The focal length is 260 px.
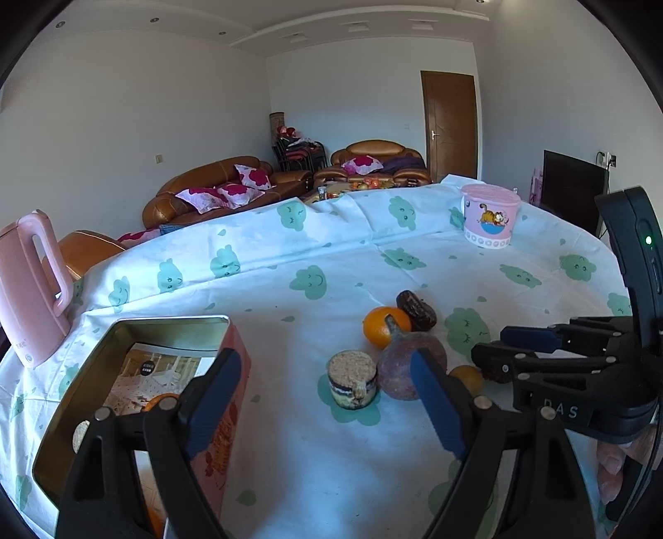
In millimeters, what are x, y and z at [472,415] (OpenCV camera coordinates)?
(48, 43, 64)

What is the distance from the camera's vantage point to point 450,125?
306.0cm

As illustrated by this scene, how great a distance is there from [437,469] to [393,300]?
0.17 m

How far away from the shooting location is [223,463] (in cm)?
12.2

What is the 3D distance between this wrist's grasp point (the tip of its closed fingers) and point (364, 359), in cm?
4.7

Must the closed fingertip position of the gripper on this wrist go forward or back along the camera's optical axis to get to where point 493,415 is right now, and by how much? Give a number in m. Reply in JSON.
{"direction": "back", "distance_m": 0.070}

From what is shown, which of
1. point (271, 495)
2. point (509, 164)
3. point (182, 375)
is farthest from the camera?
point (509, 164)

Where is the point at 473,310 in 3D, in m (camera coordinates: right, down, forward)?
(0.152, 0.027, 0.225)

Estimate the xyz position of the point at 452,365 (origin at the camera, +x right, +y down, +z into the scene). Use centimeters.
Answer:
(10.2, 6.5, 17.7)

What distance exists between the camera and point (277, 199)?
2496mm

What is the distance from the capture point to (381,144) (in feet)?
10.67

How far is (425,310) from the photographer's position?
203mm

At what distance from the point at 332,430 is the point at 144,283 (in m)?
0.34

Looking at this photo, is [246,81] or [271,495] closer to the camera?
[271,495]

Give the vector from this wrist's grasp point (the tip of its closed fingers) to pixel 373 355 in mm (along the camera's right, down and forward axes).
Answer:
(40, 24, 69)

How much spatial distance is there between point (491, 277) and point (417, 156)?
11.491ft

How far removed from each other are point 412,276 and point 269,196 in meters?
2.46

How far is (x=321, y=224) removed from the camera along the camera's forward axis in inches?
14.38

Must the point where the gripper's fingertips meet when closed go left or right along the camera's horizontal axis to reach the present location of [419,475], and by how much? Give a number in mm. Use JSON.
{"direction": "right", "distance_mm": 57}

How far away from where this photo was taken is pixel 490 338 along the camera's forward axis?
19.1cm

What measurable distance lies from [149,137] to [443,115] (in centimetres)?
400.8

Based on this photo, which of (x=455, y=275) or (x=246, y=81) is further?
(x=246, y=81)

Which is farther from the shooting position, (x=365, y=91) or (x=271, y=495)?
(x=365, y=91)

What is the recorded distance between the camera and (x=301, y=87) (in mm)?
3322

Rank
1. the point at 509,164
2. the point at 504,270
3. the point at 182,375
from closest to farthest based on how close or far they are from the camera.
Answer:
1. the point at 182,375
2. the point at 504,270
3. the point at 509,164

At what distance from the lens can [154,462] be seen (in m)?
0.04

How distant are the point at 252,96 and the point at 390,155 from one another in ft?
7.87
